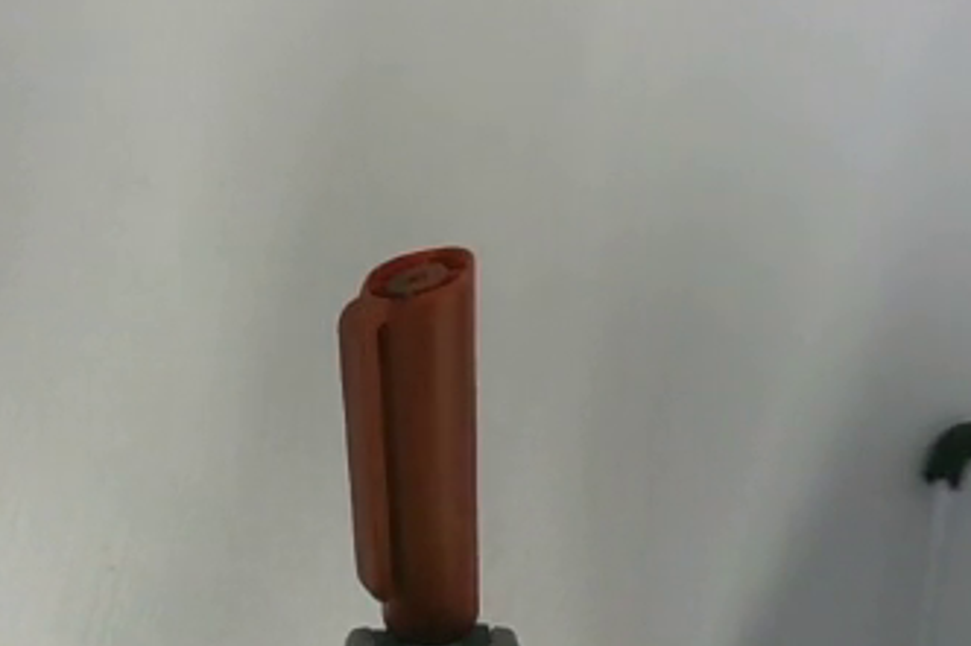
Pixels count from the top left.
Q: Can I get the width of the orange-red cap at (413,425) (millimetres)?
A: 12 mm.
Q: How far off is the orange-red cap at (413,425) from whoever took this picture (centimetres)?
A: 12.1 cm.
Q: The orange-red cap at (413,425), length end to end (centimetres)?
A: 4.0 cm.
